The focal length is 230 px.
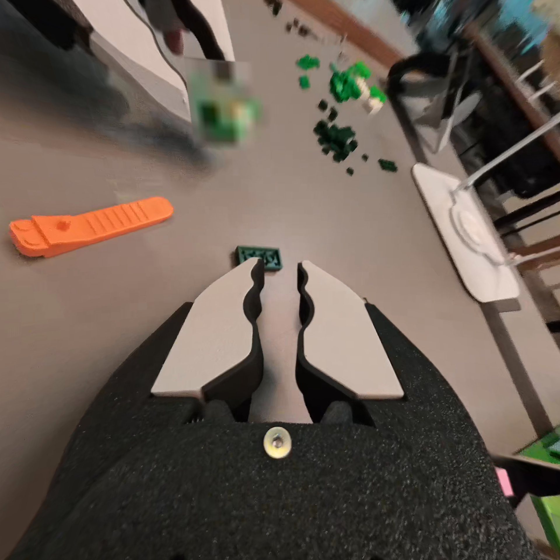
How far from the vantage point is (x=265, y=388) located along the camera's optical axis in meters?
0.141

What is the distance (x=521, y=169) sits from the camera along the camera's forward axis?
173.3cm

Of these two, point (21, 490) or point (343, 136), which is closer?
point (21, 490)

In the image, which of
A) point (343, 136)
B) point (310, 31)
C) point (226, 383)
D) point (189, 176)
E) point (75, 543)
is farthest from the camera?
point (310, 31)

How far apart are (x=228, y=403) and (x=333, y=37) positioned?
58.4 cm

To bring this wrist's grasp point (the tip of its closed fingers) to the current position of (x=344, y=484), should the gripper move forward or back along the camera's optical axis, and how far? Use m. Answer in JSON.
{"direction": "back", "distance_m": 0.100}

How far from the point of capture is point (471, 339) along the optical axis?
0.870ft

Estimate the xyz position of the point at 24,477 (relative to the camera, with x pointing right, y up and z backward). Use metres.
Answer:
(-0.095, -0.074, -0.087)

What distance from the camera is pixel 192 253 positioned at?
0.495 ft

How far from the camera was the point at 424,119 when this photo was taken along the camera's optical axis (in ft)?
1.392

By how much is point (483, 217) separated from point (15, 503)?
2.022 ft

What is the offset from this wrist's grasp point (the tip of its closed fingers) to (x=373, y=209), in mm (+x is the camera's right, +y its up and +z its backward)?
(108, 72, -128)

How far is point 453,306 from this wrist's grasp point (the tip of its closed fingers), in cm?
24.4

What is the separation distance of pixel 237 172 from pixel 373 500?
0.676ft

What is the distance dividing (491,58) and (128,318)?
7.072 ft

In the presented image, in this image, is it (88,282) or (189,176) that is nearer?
(88,282)

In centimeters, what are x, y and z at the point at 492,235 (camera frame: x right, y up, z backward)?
(37.7, 7.9, -41.7)

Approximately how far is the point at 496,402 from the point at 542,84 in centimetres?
214.9

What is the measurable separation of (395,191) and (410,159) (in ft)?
0.370

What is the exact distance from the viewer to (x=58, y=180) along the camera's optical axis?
13.0cm

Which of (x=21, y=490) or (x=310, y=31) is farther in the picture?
(x=310, y=31)

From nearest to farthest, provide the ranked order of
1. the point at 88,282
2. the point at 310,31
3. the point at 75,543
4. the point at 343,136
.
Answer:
the point at 75,543 < the point at 88,282 < the point at 343,136 < the point at 310,31

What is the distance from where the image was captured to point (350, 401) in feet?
0.204

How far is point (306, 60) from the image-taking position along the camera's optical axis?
0.323 metres

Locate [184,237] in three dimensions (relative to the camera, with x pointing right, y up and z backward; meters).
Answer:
(-0.062, 0.027, -0.152)

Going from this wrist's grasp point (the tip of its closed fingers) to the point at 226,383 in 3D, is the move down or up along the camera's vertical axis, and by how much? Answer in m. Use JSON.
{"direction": "down", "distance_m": 0.039}

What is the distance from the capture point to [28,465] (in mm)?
89
